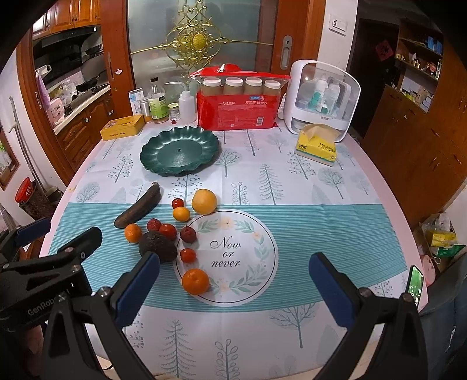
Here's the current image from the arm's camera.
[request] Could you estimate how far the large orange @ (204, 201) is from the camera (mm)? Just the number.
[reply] 345
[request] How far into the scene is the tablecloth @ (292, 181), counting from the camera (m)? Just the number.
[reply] 0.451
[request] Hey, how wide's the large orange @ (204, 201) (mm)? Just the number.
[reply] 52
